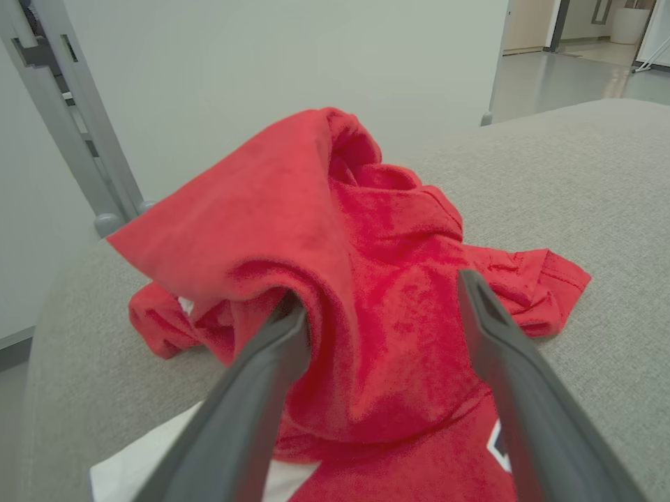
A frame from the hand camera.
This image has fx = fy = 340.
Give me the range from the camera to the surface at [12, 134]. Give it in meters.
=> 0.505
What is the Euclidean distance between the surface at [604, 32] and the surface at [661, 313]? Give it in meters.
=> 4.965
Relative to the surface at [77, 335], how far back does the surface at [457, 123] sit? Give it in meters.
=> 0.680
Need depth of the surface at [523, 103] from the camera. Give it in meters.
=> 1.909
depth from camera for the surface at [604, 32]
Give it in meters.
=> 3.422
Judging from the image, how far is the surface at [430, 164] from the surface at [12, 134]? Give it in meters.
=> 0.572
